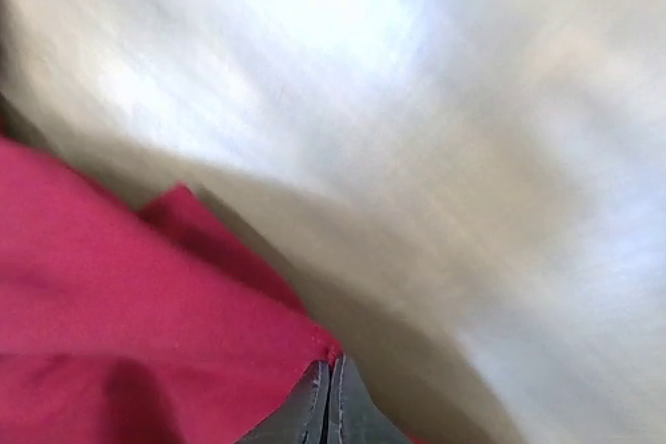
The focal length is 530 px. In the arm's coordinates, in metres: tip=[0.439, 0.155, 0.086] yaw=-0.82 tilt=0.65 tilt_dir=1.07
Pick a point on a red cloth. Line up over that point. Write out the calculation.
Red cloth: at (99, 334)
Going straight down, the gripper lands at: (372, 314)
Gap right in the picture ~ -0.088 m
Gap up in the picture ~ 0.000 m
Picture right, in the arm's axes = (cos(yaw), sin(yaw)) = (cos(-0.82), sin(-0.82)) = (0.682, -0.731)
Picture up, in the arm's axes = (-sin(yaw), cos(yaw)) = (0.731, 0.682)
Move = gap right * picture right + gap up * picture up = -0.088 * (0.682, -0.731) + 0.000 * (0.731, 0.682) = (-0.060, 0.064) m
Target = tip + move = (0.439, 0.155) + (-0.060, 0.064) = (0.379, 0.219) m
Length of the move = sqrt((-0.060)**2 + 0.064**2) = 0.088 m
Lined up to begin with (within 0.02 m)? 0.088 >= 0.02, so no
